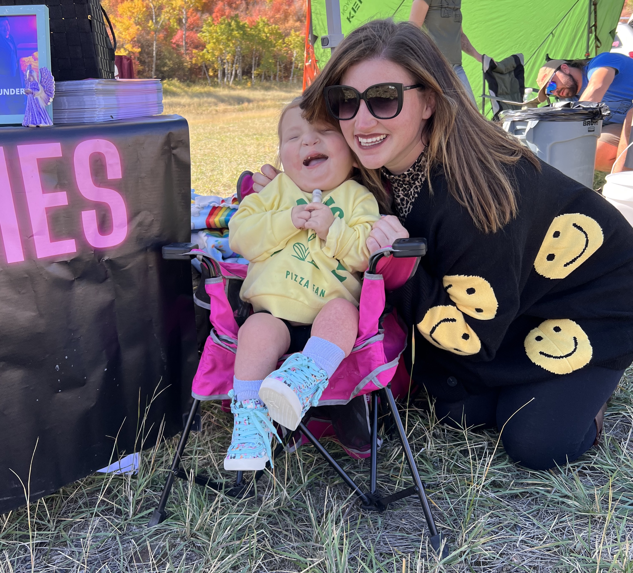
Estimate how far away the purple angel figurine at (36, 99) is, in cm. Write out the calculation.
Edges: (43, 66), (39, 126)
Physical span ≈ 18.1 cm
Span in the image = sqrt((43 - 39)^2 + (126 - 66)^2) = 60 px
Focal length ≈ 540 px
Distance from the camera = focal length * physical span / span in the image = 540 * 18.1 / 60 = 162.9 cm
